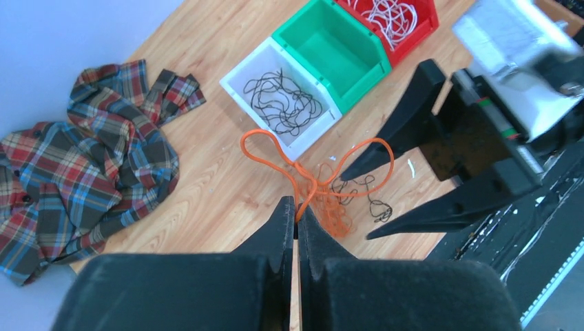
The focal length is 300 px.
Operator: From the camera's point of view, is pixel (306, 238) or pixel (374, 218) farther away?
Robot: pixel (374, 218)
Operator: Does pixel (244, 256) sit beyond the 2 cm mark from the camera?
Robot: Yep.
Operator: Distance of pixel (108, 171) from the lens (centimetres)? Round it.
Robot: 54
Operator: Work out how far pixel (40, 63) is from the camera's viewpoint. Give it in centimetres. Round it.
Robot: 51
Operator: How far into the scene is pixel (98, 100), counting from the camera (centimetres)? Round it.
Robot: 60
